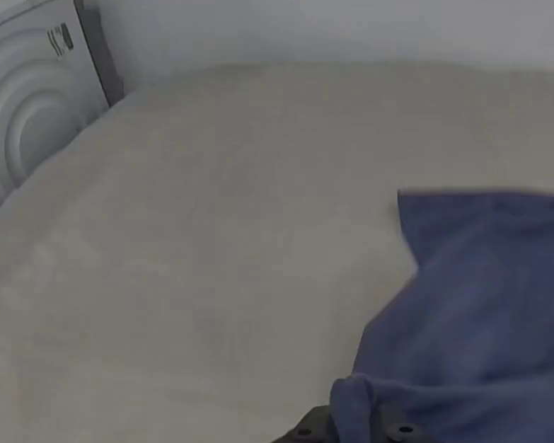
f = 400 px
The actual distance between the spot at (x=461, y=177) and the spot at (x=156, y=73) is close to 1003 millimetres.
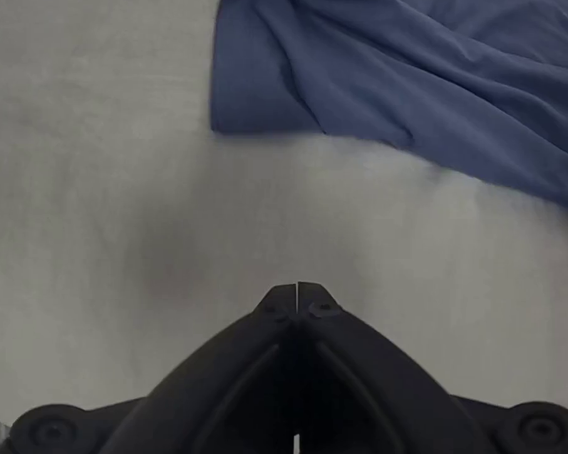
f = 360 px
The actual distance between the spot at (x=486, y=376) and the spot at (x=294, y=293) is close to 122 millimetres.
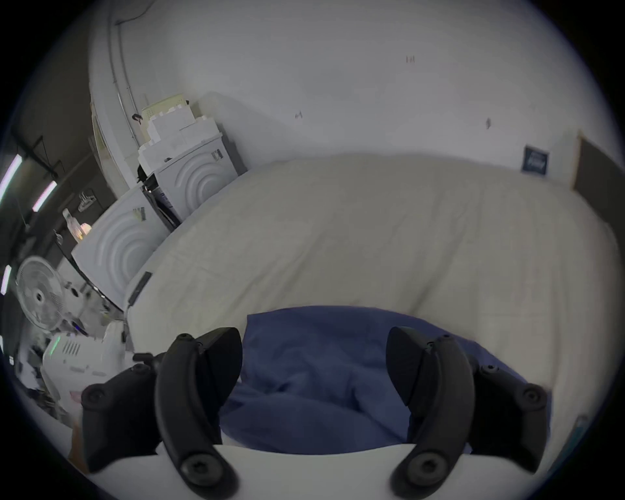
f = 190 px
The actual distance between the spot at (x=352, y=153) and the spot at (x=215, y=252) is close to 773 millimetres.
